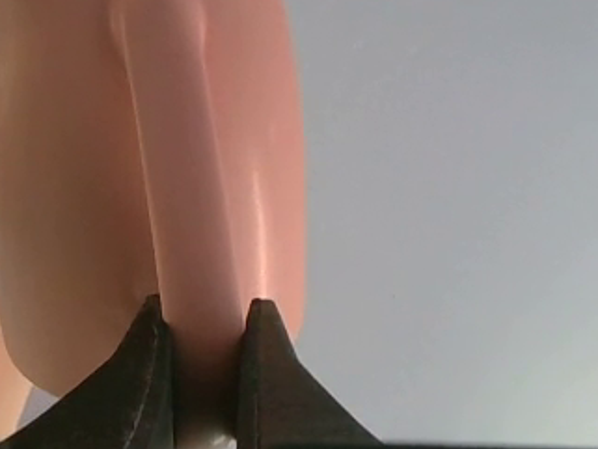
How far away from the viewer does the spot at pixel (444, 17) sit? Roughly is fine. 0.58 m
How far away from the viewer does the spot at pixel (500, 239) sit? Roughly is fine. 0.72 m
How far away from the viewer does the spot at pixel (395, 401) sit? Roughly is fine. 0.89 m
